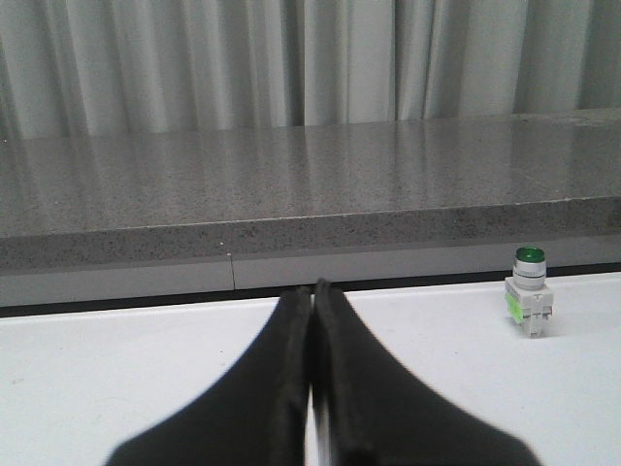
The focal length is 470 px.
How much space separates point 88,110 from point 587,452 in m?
1.10

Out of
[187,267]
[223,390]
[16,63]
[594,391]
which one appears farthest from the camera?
[16,63]

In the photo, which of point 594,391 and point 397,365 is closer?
point 397,365

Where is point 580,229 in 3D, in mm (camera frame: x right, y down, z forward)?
(301, 20, 537)

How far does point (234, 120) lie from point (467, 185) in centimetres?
68.3

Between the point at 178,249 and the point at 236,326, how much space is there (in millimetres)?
105

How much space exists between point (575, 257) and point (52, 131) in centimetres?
110.2

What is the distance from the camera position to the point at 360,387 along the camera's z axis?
75 millimetres

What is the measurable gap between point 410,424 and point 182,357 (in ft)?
1.38

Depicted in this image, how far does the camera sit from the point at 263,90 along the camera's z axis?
112.4cm

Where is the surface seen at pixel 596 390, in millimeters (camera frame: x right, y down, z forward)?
(226, 142, 379)

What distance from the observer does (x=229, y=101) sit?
3.649 feet

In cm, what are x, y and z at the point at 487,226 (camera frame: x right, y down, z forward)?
(19.4, 1.7, 52.7)

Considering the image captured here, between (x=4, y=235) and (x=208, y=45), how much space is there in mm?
697

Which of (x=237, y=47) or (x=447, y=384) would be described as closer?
(x=447, y=384)

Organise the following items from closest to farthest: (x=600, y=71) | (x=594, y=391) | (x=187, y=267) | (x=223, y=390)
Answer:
(x=223, y=390) → (x=594, y=391) → (x=187, y=267) → (x=600, y=71)

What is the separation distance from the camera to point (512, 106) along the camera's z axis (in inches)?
45.67

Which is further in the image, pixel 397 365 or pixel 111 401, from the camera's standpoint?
pixel 111 401

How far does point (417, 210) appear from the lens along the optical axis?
51.8 centimetres

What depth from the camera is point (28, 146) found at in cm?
103.8

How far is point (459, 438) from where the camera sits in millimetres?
61

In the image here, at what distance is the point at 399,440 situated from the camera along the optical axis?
0.199ft

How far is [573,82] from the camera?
1157 millimetres
